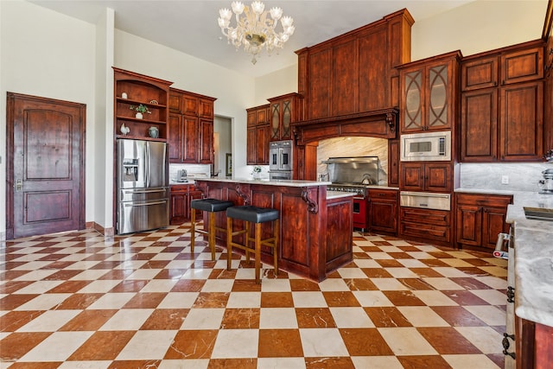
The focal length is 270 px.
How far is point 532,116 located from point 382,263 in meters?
2.88

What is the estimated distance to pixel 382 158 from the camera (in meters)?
5.36

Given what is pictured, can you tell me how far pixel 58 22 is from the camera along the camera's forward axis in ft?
15.2

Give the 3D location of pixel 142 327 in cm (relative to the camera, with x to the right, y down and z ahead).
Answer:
(-98, 105, 194)

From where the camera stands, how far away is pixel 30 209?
4.46 meters

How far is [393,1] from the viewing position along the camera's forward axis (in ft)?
14.1

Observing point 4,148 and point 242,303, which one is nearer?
point 242,303

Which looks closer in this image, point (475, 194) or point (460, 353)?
point (460, 353)

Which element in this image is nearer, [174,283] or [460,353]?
[460,353]

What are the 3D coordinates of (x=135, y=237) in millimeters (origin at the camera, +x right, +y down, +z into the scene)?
(-2431, 907, 4562)

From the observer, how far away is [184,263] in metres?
3.29

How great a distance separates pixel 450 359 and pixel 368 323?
53cm

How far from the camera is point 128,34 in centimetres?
543

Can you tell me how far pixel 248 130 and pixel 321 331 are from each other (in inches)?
256

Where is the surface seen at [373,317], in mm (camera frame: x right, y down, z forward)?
(768, 1051, 2094)

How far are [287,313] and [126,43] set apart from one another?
19.6 ft

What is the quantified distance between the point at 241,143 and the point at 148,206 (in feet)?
11.5

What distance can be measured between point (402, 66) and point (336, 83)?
4.36 ft

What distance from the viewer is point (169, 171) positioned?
19.4ft

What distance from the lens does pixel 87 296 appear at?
7.89ft

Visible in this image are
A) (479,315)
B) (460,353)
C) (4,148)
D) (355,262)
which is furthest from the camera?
(4,148)

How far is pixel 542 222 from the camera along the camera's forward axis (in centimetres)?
148

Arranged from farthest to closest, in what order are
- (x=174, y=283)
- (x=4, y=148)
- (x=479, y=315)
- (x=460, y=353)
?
(x=4, y=148), (x=174, y=283), (x=479, y=315), (x=460, y=353)
